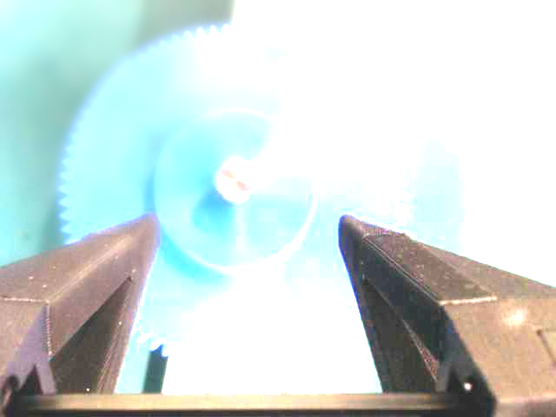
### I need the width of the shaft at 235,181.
0.4 inches.

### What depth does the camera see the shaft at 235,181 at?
5.7 inches.

